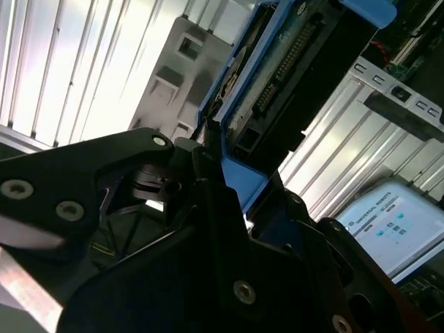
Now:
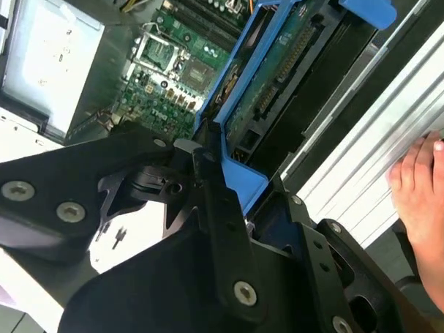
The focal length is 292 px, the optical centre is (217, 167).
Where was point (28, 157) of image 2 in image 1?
on the gripper
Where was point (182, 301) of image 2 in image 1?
on the gripper
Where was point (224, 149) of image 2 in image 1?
moved
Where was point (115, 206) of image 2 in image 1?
on the gripper
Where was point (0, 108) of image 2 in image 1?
out of view
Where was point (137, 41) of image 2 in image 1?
out of view
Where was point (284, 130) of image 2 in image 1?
moved
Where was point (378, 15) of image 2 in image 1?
moved
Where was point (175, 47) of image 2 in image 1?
out of view
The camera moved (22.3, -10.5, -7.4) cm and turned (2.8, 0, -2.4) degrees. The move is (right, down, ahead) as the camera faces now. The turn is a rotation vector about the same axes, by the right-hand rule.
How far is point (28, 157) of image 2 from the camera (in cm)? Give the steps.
In image 1: it moves with the camera, so can't triangulate
Depth by eye ≈ 7.4 cm
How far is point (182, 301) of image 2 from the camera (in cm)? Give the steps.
In image 1: it moves with the camera, so can't triangulate
Depth by eye ≈ 6.3 cm
